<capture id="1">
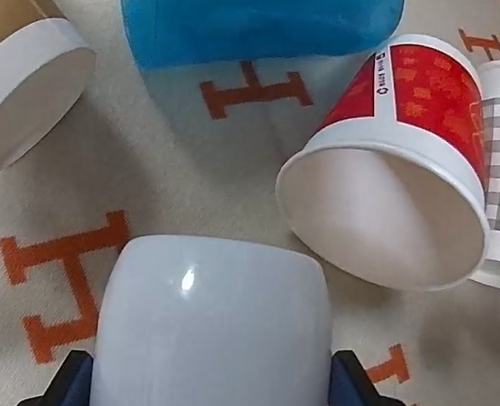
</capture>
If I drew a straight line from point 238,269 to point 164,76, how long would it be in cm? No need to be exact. 11
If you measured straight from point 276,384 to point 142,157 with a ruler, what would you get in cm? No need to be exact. 10
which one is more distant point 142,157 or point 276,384 point 142,157
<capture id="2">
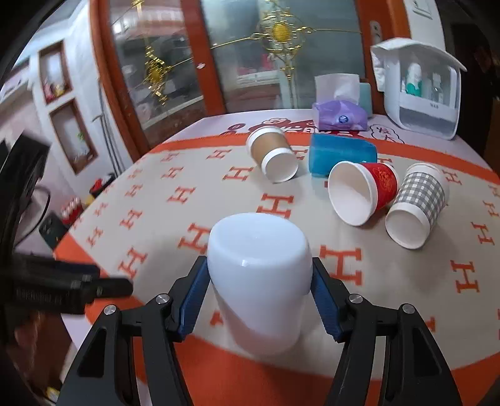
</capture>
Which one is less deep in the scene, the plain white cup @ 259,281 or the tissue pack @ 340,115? plain white cup
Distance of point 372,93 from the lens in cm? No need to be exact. 53
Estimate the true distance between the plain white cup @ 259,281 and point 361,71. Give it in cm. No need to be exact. 84
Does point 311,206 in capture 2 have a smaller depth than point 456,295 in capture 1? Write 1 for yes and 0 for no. 0
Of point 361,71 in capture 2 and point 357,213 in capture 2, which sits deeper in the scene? point 361,71 in capture 2
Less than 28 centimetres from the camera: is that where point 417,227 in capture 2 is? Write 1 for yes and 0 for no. 1
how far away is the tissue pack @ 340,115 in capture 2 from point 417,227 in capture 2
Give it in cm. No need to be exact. 39
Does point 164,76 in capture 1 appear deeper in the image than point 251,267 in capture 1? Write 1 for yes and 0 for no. 1
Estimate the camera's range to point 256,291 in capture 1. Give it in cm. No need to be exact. 10
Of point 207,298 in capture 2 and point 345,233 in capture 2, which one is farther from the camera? point 345,233 in capture 2
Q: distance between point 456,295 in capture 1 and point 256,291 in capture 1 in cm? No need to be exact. 14
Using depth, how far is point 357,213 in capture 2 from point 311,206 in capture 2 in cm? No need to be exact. 7
